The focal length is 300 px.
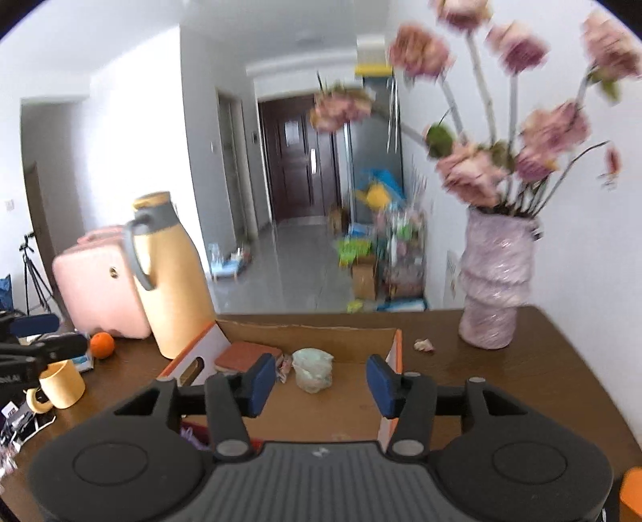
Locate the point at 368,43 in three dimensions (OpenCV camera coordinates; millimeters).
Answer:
(547, -2898, 2633)

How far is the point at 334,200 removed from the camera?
4.639 metres

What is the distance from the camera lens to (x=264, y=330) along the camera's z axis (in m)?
0.505

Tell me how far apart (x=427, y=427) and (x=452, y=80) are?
143.6 centimetres

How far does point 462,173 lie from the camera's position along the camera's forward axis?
25.8 cm

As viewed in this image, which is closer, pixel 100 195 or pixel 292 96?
pixel 100 195

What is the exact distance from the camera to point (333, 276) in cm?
275.7

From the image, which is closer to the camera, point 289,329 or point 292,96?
point 289,329

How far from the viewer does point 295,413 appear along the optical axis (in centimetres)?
39.8

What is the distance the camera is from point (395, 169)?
276.0cm

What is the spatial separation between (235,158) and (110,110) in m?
1.895

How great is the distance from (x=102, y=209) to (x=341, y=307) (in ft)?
9.668

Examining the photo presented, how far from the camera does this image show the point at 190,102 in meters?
2.312

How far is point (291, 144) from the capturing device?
4340mm

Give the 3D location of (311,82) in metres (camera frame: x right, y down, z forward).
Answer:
(-0.162, -3.198, 3.837)

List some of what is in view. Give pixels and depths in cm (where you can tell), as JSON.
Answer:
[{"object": "red-brown sponge", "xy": [247, 354]}, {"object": "pale green crumpled plastic bag", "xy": [313, 368], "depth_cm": 42.4}, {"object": "yellow jug", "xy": [171, 277], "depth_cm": 47.0}, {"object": "yellow mug", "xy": [62, 384]}]

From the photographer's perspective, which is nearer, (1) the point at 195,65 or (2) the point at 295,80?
(1) the point at 195,65

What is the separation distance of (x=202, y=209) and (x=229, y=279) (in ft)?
2.550
